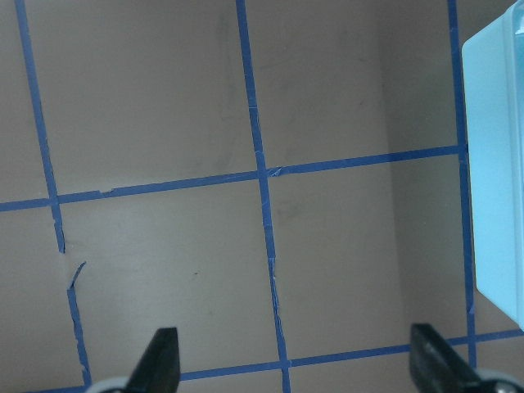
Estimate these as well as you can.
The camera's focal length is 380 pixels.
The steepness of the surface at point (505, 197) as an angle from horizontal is 86°.
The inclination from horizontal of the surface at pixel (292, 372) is 0°.
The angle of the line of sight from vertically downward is 8°.
